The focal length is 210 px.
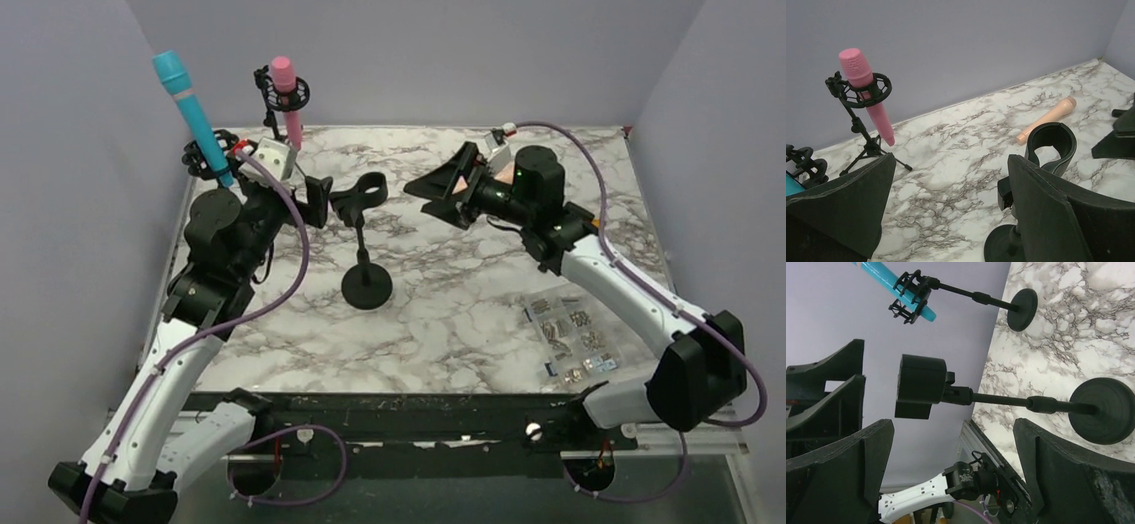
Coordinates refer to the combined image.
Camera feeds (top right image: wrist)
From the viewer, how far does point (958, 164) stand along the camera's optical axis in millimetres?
584

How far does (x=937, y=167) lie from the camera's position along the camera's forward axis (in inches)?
22.93

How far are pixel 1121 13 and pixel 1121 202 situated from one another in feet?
3.155

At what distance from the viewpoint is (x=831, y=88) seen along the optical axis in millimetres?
422

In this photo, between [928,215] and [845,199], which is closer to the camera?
[845,199]

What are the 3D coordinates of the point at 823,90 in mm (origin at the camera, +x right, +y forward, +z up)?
(-363, 555, 114)

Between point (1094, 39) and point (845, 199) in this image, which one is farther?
point (1094, 39)

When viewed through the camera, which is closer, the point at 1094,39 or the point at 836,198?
the point at 836,198

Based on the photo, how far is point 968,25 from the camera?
578mm

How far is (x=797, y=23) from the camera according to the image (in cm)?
44.1

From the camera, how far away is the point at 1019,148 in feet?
1.965

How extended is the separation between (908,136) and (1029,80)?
19.18 inches

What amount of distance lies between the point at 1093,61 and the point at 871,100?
853mm

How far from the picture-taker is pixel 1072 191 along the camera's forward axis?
3.24 inches

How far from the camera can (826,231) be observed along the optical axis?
7.4 cm

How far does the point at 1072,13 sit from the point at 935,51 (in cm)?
45.8

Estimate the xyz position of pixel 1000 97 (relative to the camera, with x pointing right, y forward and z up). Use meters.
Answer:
(0.137, 0.747, 0.124)
